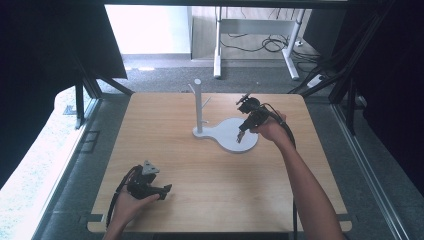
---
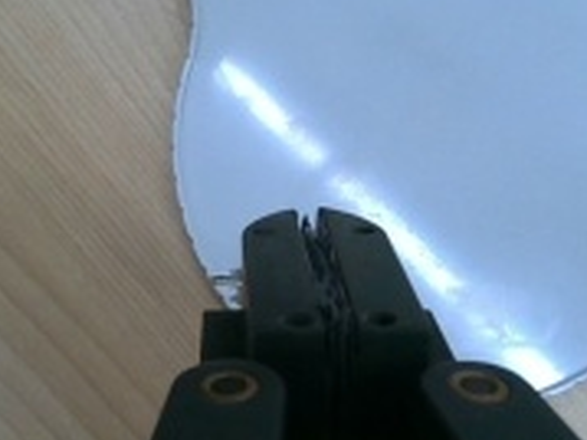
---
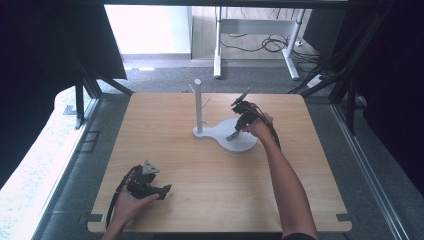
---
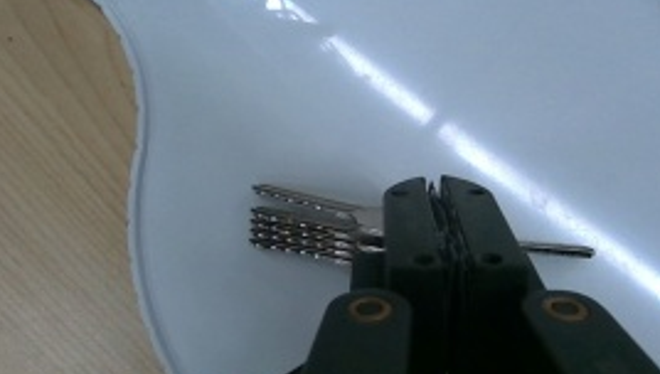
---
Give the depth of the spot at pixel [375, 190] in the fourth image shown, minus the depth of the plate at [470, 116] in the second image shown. -89 mm
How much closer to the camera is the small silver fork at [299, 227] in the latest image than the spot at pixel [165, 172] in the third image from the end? 92 mm
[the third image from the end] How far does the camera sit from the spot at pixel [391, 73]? About 232 mm
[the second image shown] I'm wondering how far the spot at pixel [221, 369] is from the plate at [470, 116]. About 175 mm
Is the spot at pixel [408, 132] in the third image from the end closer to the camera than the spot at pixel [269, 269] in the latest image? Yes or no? No
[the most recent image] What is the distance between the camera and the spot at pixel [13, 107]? About 172 mm
